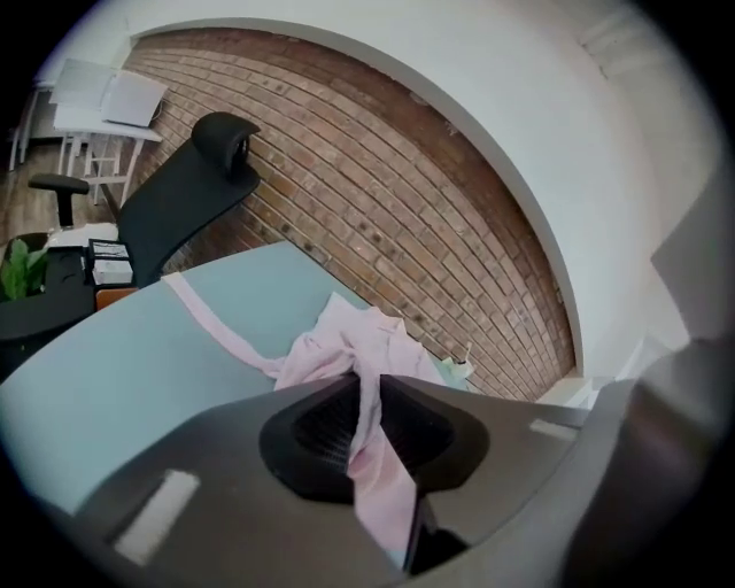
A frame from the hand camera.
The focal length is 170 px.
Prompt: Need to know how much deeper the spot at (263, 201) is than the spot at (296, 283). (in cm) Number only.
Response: 10.2

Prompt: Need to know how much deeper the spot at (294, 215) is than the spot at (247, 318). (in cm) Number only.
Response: 30.3

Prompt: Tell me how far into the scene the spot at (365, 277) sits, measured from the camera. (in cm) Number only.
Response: 62.7

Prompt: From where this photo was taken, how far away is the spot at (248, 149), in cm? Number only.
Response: 42.8

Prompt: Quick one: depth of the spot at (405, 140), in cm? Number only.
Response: 45.4

